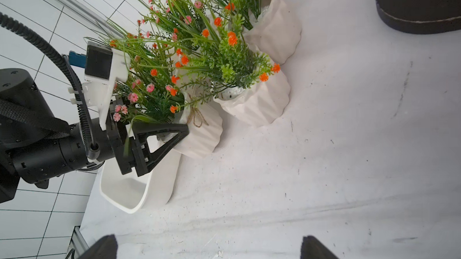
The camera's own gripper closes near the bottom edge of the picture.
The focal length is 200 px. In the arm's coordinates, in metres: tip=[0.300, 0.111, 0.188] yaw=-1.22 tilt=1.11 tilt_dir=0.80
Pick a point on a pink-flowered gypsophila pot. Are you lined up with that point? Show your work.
Pink-flowered gypsophila pot: pixel (275, 34)
Going straight down, the gripper lands at: (313, 245)
Error right in the picture: about 0.021 m (measured in the arm's xy plane; from this camera angle, the point appears left of the landing spot)
Error up in the picture: about 0.235 m
Picture right, in the arm's axes = (cos(yaw), sin(yaw)) = (cos(-1.22), sin(-1.22)) = (0.344, -0.939)
Picture up, in the arm's axes = (-sin(yaw), cos(yaw)) = (0.939, 0.344)
Move = error right * picture right + error up * picture up = 0.021 * (0.344, -0.939) + 0.235 * (0.939, 0.344) = (0.228, 0.061) m
New position = tip + move = (0.300, 0.111) + (0.228, 0.061) = (0.528, 0.172) m
Length of the move = sqrt(0.228^2 + 0.061^2) = 0.236 m
Lined up (within 0.02 m)? 0.236 >= 0.02, so no
